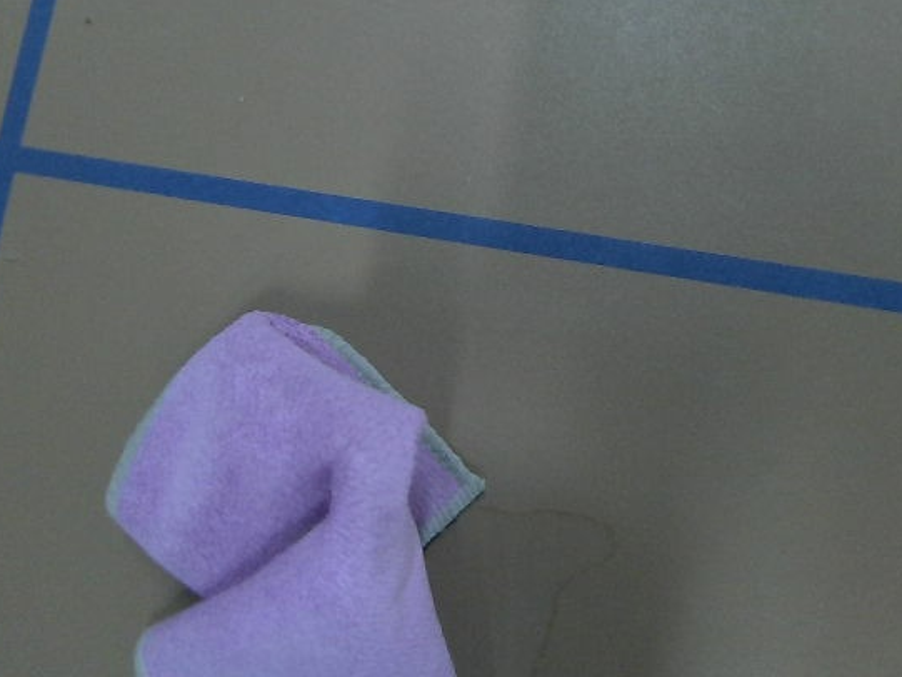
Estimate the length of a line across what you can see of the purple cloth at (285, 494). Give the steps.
Real size ~ 12.1 cm
Endpoints: (109, 494), (476, 494)
Size in the image = 476 - 109 = 367 px
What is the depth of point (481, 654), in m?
0.255
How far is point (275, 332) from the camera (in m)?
0.245
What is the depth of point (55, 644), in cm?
27.2
